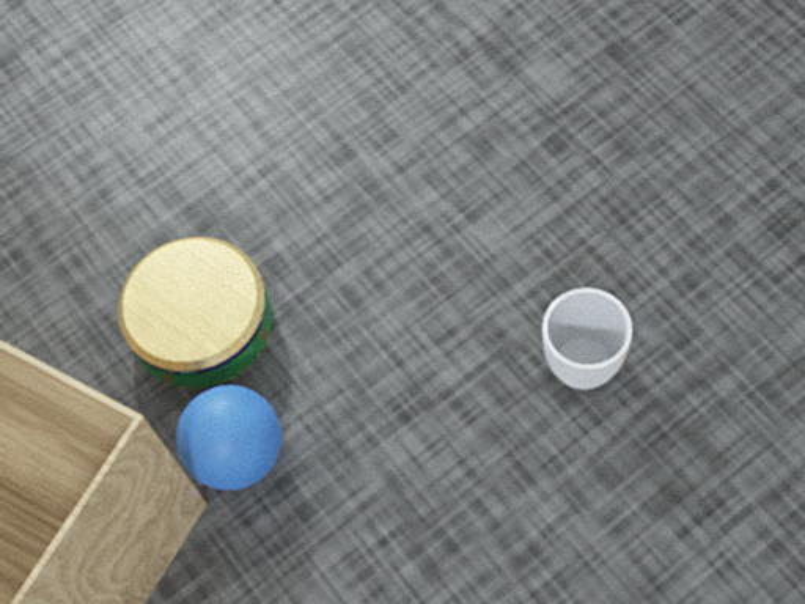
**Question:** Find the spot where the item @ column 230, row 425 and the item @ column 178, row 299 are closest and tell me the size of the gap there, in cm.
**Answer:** 1.5

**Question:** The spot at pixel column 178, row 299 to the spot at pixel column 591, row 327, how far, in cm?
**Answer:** 23.7

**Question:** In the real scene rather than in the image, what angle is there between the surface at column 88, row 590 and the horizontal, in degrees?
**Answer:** 90

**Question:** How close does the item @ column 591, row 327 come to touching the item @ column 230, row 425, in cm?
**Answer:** 15.1

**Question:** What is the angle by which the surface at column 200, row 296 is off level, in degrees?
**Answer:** 0

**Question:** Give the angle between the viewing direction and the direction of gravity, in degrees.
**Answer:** 26

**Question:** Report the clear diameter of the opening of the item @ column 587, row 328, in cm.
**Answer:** 4.3

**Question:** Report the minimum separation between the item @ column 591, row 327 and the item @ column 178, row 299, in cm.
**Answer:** 15.9

